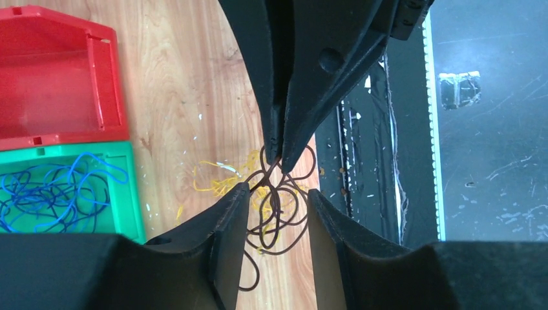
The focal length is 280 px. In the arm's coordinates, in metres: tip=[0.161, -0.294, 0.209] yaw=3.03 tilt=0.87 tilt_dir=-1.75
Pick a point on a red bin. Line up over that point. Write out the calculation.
Red bin: at (61, 96)
Where the gripper would land: (266, 171)
Gap right in the picture ≈ -0.237 m
Gap up in the picture ≈ 0.083 m
Picture right, in the arm's axes = (cos(yaw), sin(yaw)) = (cos(3.03), sin(3.03)) = (-0.994, 0.111)
Picture up, in the arm's axes = (-sin(yaw), cos(yaw)) = (-0.111, -0.994)
Move = gap right × picture right + gap up × picture up = -0.237 × (-0.994, 0.111) + 0.083 × (-0.111, -0.994) = (0.226, -0.109) m
Goal = tip + move = (0.161, -0.294) + (0.226, -0.109) = (0.387, -0.403) m
Length of the move = √(0.226² + (-0.109)²) = 0.251 m
Lined up to begin with (within 0.02 m)? 0.251 ≥ 0.02, so no
